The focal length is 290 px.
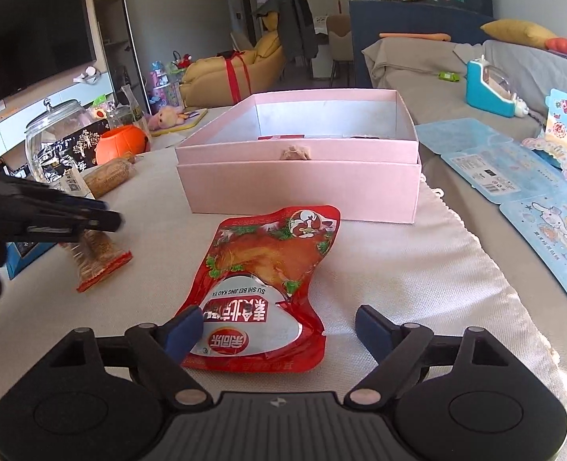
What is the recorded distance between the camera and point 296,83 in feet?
11.511

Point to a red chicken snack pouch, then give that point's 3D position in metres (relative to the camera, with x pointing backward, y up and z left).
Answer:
(266,286), at (-0.157, -0.030, 0.009)

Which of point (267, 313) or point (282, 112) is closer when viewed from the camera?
point (267, 313)

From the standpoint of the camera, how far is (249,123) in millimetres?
368

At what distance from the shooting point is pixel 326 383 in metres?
0.129

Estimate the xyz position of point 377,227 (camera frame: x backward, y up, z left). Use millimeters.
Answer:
(-217, 3, -72)

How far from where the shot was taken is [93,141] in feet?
2.265

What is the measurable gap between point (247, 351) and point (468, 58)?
176.3 cm

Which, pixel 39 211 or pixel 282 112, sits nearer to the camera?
pixel 39 211

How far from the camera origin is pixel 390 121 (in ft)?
1.132

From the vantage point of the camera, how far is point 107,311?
18.2cm

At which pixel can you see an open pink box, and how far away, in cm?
(298, 179), 21.9 cm

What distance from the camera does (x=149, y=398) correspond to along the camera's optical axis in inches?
1.95

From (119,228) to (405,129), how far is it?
0.287 metres

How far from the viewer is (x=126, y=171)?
366 mm

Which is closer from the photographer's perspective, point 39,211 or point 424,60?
point 39,211

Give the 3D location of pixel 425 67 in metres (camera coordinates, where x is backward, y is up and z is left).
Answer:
(-1.268, 0.871, -0.758)

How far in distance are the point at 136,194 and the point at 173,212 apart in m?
0.091

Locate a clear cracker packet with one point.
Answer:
(96,258)

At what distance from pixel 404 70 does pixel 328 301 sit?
156.6 cm
